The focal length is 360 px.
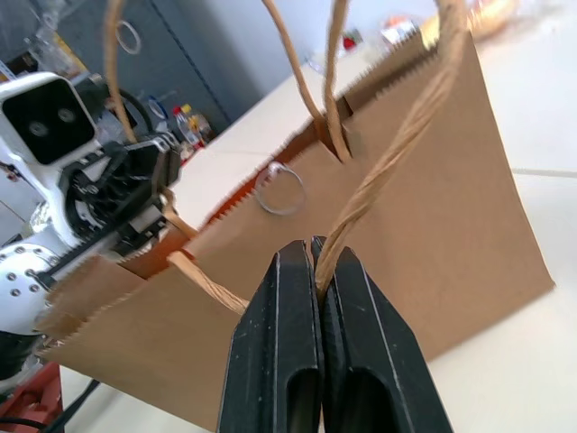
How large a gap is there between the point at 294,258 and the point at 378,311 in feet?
0.070

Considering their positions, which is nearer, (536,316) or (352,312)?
(352,312)

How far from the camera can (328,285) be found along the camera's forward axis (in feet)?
0.235

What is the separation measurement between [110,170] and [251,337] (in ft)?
0.558

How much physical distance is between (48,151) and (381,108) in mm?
179

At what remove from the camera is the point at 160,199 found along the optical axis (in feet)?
0.681

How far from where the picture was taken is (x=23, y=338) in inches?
9.64

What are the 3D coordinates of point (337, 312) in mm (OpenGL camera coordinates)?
(10, -18, -66)

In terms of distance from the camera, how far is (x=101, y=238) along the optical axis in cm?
18.6

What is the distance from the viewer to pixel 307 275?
73mm

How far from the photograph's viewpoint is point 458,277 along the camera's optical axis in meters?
0.180

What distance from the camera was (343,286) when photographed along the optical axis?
2.74 inches

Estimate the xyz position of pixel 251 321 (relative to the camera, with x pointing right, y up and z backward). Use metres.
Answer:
(-0.006, -0.019, -0.065)

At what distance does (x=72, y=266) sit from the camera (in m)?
0.175

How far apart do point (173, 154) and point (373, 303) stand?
181 mm

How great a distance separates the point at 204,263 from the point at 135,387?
0.090m

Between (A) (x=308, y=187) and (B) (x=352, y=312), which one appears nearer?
(B) (x=352, y=312)

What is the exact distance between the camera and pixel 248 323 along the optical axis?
65 millimetres

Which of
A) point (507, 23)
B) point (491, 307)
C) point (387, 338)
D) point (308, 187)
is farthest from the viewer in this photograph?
point (507, 23)

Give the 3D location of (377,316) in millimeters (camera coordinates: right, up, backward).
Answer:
(17, -18, -65)

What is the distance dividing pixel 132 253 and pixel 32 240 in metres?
0.093

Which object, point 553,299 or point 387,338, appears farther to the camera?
point 553,299

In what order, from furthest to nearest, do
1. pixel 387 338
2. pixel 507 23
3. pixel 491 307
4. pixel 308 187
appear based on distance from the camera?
pixel 507 23 > pixel 491 307 > pixel 308 187 > pixel 387 338
